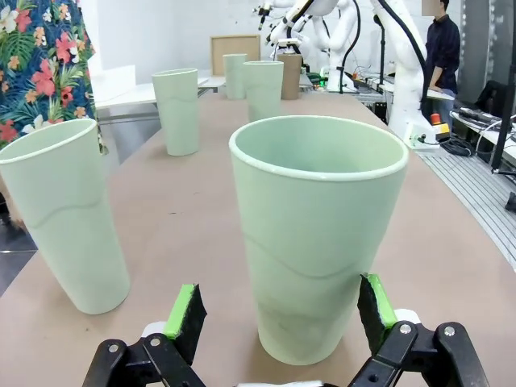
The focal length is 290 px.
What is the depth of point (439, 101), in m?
2.040
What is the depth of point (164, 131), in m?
0.538
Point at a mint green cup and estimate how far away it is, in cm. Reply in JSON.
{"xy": [319, 179], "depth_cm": 10.5}
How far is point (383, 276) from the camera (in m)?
0.270
